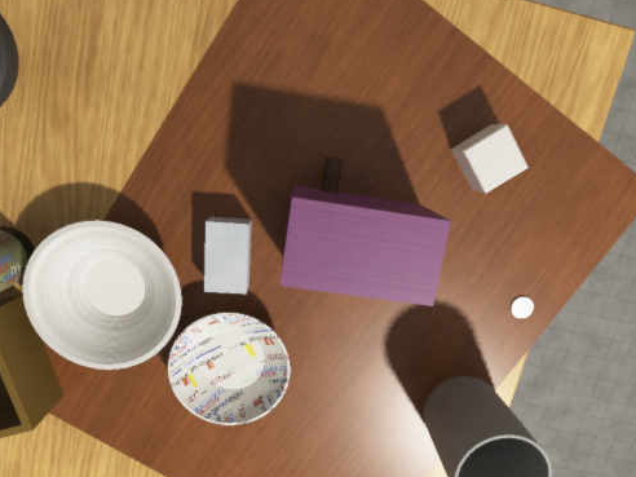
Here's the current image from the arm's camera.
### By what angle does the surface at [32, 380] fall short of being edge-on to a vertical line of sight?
0°

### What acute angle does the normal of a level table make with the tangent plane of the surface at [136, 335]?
46°

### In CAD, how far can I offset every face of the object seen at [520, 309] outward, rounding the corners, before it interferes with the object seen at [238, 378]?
0.189m

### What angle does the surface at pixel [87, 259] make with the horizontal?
43°

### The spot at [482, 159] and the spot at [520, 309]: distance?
0.137m

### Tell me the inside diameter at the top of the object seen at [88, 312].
0.106m

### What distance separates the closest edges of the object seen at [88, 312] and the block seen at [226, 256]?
0.017m

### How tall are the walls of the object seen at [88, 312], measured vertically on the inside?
0.029m

